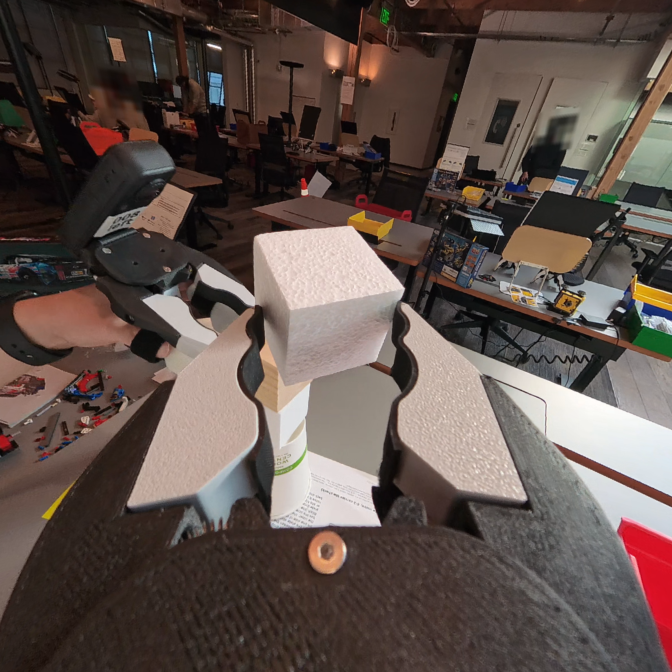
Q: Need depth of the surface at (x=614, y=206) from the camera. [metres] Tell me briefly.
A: Looks like 1.284 m.
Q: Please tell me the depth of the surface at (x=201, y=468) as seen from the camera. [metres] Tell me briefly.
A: 0.067 m or so.
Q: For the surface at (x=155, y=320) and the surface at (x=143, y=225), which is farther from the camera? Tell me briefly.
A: The farther one is the surface at (x=143, y=225).
